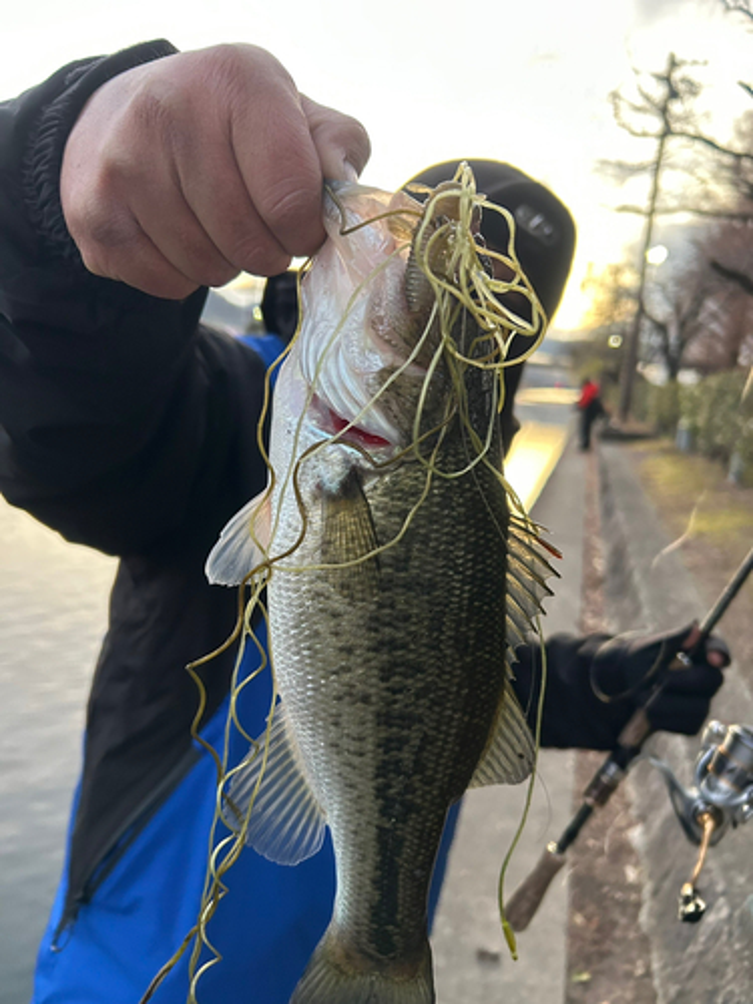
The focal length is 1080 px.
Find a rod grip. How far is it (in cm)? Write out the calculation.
Pixel: (533, 890)
Edges: (511, 926), (557, 850)
Size in pixels = sqrt((557 - 511)^2 + (926 - 850)^2) = 89 px
True size ≈ 7.6 cm
Depth = focal length * true size / size in pixels = 1080 * 7.6 / 89 = 92.2 cm
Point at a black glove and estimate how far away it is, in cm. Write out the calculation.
Pixel: (651, 669)
Edges: (593, 669), (721, 681)
Size in pixels = sqrt((721 - 593)^2 + (681 - 669)^2) = 129 px
True size ≈ 10.9 cm
Depth = focal length * true size / size in pixels = 1080 * 10.9 / 129 = 91.3 cm
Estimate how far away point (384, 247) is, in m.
0.531
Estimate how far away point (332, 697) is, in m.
0.561
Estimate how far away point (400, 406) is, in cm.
54.8
